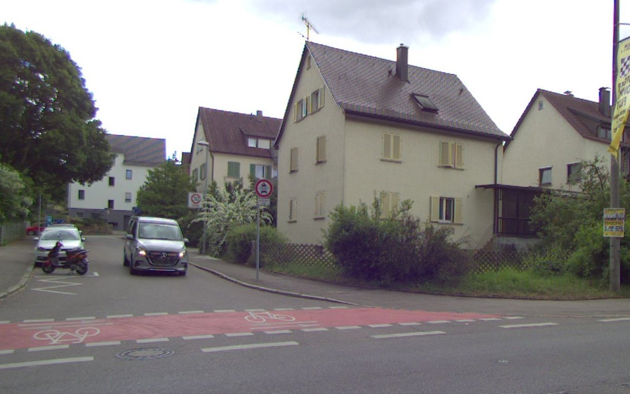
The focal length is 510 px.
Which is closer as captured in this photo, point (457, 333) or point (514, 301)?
point (457, 333)

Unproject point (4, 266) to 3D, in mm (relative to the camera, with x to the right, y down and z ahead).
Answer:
(-10013, 2192, 16649)

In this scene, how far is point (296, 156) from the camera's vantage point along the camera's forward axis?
1176 inches

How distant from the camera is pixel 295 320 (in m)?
9.50

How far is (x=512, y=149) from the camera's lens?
3903cm

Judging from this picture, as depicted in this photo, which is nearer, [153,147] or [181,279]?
[181,279]

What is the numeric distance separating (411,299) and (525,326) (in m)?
4.07

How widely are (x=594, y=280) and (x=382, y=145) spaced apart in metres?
12.7

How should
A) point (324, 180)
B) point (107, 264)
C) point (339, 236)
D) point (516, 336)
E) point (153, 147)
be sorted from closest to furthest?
point (516, 336) → point (339, 236) → point (107, 264) → point (324, 180) → point (153, 147)

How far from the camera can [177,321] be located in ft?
30.4

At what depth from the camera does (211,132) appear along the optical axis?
50434 mm

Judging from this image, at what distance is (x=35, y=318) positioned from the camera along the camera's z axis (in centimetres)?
920

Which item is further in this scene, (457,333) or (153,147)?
(153,147)

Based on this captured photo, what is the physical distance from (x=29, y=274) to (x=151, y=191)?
96.2ft

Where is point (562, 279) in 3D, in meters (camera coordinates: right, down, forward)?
(7.68, 2.45, 15.32)

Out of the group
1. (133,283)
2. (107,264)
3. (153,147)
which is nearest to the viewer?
(133,283)

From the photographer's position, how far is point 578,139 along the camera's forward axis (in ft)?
111

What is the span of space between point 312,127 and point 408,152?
536 centimetres

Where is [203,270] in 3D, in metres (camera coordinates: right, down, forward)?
(-4.11, 2.62, 18.80)

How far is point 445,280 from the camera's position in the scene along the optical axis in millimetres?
15044

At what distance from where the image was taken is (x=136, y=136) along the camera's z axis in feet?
254

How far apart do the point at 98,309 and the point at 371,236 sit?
28.1 ft

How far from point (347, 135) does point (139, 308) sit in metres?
16.2
